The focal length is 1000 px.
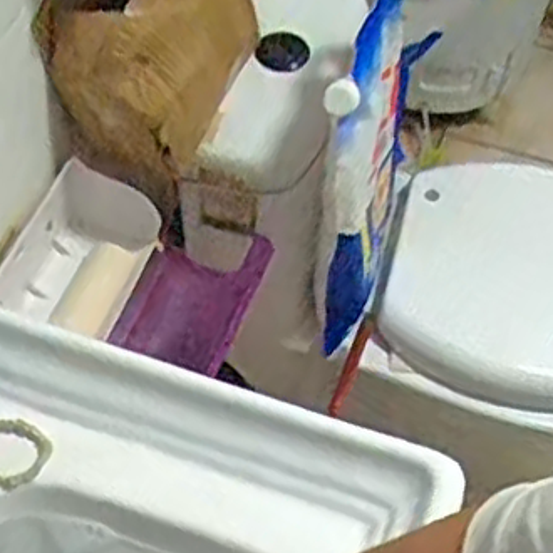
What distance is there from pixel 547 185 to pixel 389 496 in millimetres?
722

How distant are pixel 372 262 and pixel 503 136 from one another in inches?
31.46

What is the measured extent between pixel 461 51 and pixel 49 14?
1007 millimetres

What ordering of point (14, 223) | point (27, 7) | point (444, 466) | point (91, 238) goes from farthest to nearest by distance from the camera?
point (91, 238), point (14, 223), point (27, 7), point (444, 466)

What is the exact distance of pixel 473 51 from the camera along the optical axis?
1.765 metres

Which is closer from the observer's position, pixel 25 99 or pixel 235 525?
pixel 235 525

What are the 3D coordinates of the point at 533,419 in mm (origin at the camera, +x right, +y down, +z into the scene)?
(317, 177, 1222)

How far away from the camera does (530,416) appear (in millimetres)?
1221

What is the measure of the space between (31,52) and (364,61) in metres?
0.299

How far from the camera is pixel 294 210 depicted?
1083 millimetres

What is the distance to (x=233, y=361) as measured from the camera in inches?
51.11

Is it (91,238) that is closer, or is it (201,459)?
(201,459)

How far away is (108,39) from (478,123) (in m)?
1.128

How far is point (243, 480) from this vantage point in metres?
0.743

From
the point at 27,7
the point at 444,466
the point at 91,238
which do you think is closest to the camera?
the point at 444,466

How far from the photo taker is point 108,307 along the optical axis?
1038 mm

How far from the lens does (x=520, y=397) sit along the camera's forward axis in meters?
1.222

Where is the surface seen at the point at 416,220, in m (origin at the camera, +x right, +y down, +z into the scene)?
(0.187, -0.074, 1.351)

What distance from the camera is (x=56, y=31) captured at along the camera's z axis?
0.899m

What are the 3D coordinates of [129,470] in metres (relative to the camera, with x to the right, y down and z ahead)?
(-0.112, 0.148, 0.754)

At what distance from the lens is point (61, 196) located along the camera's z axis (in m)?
1.006

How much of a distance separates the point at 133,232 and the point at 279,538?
40.6 cm
